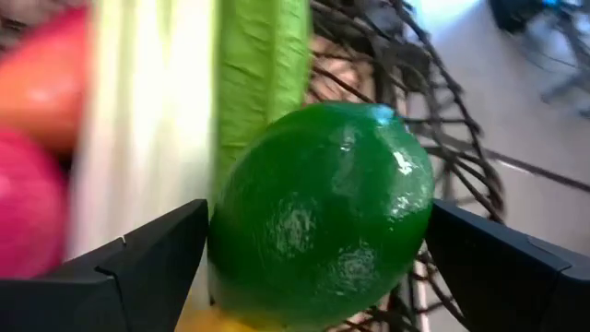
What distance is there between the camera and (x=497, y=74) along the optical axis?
6.844ft

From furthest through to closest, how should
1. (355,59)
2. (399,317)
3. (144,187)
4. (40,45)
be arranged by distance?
(355,59)
(399,317)
(40,45)
(144,187)

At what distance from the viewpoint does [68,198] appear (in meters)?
0.115

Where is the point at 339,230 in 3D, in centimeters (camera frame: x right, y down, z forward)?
(1.2, 1.6, 7.9)

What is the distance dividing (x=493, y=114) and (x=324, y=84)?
2010mm

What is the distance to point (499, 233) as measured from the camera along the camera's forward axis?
0.254 ft

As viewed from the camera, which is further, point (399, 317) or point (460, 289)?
point (399, 317)

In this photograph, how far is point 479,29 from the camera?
2.250 m

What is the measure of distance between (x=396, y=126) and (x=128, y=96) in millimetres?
92

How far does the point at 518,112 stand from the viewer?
2.001 m

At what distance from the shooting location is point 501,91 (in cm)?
201.1

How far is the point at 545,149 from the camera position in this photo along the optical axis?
1.965m

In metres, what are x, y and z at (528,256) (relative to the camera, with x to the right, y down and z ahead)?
(0.051, 0.019, 0.066)

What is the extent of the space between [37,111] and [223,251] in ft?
0.320

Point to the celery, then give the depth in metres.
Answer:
[148, 138], 0.109 metres

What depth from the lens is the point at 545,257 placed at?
65 mm

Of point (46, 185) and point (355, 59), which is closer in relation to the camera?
point (46, 185)

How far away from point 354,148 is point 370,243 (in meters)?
0.025
